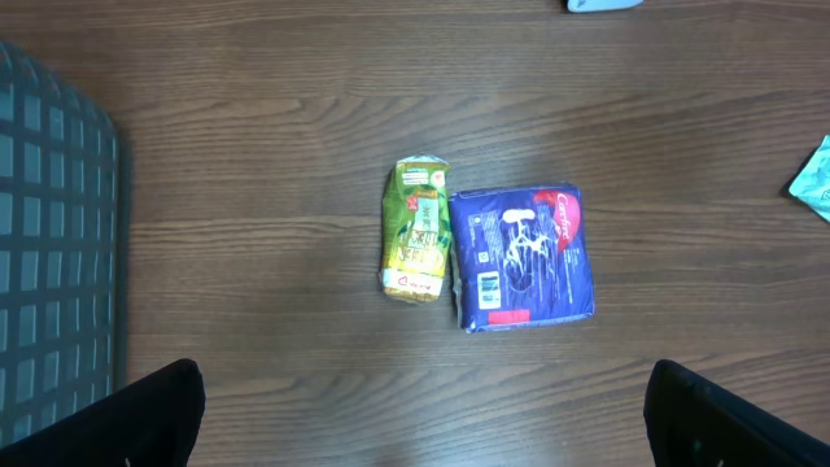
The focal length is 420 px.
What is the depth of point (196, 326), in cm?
42.2
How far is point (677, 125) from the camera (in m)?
0.453
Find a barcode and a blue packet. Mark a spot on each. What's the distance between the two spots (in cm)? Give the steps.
Barcode: at (488, 278), depth ≈ 37.8 cm
Blue packet: at (523, 280), depth ≈ 37.7 cm
Offset across the image ≈ 3.1 cm
Depth offset = 37.8 - 37.7 = 0.1 cm
Total distance = √(offset across the image² + depth offset²) = √(3.1² + 0.1²) = 3.1 cm
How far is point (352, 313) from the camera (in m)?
0.429
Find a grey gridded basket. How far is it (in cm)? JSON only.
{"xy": [61, 161], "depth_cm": 32.3}
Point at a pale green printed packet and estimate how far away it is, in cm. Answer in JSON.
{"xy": [811, 183], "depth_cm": 45.2}
